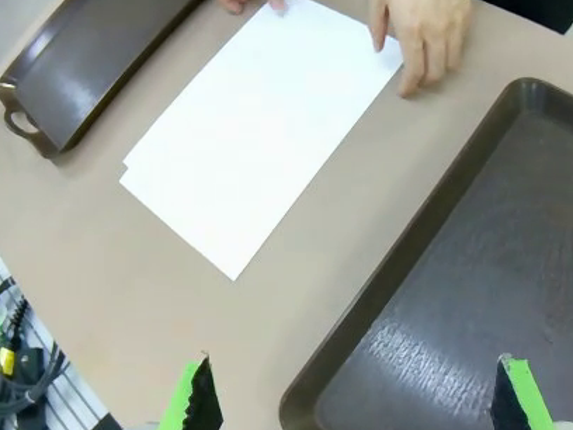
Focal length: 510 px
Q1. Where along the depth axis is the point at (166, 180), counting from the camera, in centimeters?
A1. Around 56.4 centimeters

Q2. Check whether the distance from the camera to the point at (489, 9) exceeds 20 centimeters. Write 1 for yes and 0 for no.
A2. 1

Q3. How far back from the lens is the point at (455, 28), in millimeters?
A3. Around 437 millimeters

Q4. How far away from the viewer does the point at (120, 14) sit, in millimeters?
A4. Around 702 millimeters

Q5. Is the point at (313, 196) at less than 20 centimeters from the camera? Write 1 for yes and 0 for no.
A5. 0

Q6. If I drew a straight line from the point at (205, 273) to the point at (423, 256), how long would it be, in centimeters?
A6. Around 21.4 centimeters

